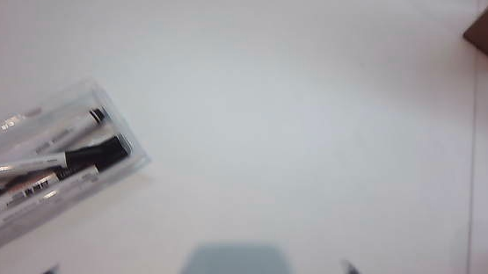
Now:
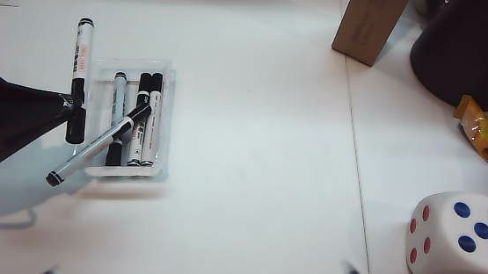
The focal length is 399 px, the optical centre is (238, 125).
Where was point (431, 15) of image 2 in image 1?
out of view
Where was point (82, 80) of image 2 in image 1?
moved
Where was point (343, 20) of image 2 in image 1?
out of view
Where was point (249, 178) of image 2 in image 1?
[350, 165]
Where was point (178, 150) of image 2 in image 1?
[278, 116]
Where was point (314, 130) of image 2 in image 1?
[429, 127]
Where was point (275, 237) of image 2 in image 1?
[371, 237]
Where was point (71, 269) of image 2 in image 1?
[154, 219]
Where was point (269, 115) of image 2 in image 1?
[382, 99]
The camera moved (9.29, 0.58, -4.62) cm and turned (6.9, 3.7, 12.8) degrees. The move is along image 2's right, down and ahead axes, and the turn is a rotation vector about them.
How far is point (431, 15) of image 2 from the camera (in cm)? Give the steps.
Same point in image 1: out of view, so can't triangulate
Depth ~ 58.5 cm
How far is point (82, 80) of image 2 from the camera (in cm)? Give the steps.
Same point in image 1: it moved, so can't triangulate
Depth ~ 38.9 cm
